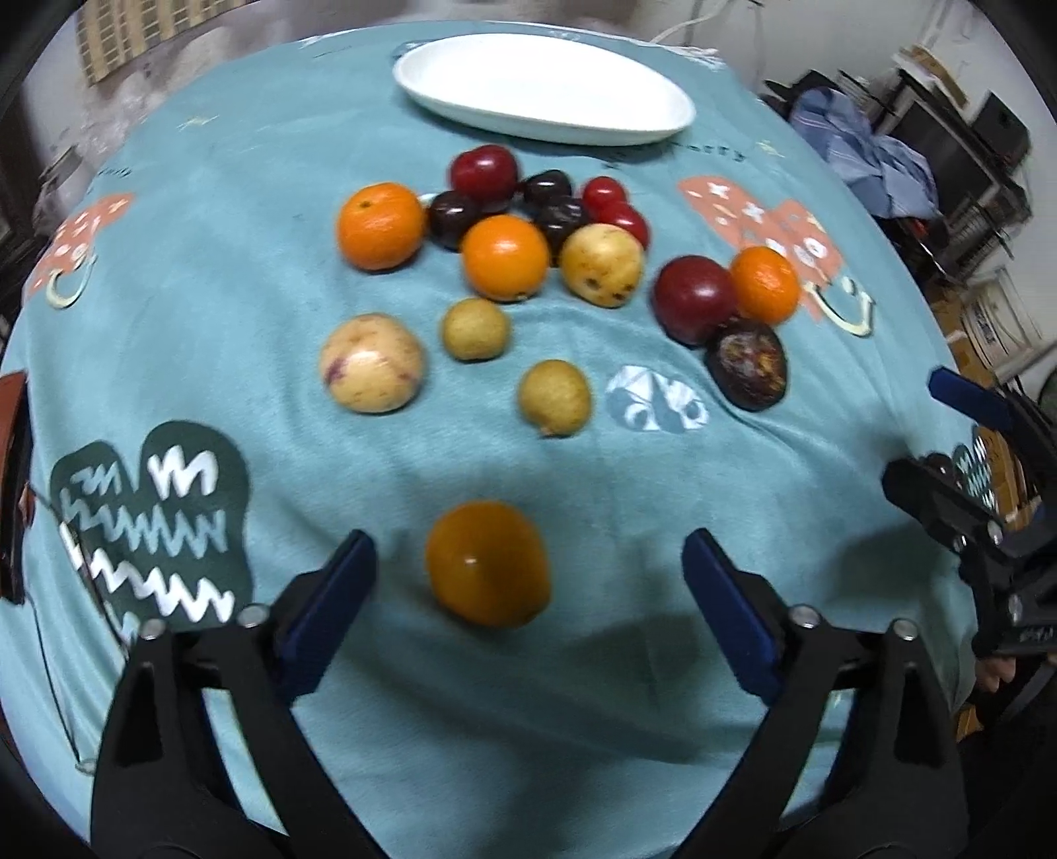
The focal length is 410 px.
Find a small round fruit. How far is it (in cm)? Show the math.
Location: (552, 392)
Edge pixels: (554, 359), (554, 436)
Span in the image = 436 - 359 = 77 px
Actual span ~ 2.8 cm
Depth = focal length * actual span / span in the image = 410 * 2.8 / 77 = 14.9 cm
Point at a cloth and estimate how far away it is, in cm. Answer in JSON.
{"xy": [199, 454], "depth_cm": 11.9}
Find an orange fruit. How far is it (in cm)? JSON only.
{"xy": [383, 219], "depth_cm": 15.7}
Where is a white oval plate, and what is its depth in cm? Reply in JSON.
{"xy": [541, 88], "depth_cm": 27.9}
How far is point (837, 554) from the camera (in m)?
0.154
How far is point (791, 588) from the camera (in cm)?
14.5
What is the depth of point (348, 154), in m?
0.212
